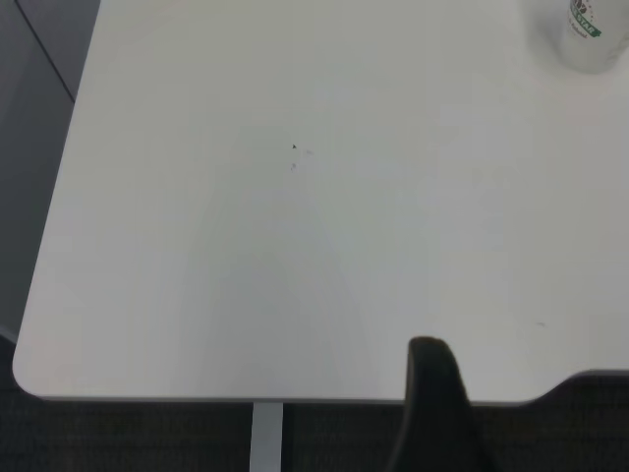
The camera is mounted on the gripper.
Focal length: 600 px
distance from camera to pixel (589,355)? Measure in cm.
Around 47.3 cm.
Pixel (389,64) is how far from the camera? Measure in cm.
Around 61.2 cm.
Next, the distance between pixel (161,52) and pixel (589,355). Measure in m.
Around 0.499 m.
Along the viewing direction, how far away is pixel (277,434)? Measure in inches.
Around 48.7 in.
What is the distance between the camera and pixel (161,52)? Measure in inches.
Around 25.0 in.
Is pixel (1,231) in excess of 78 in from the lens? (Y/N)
N.
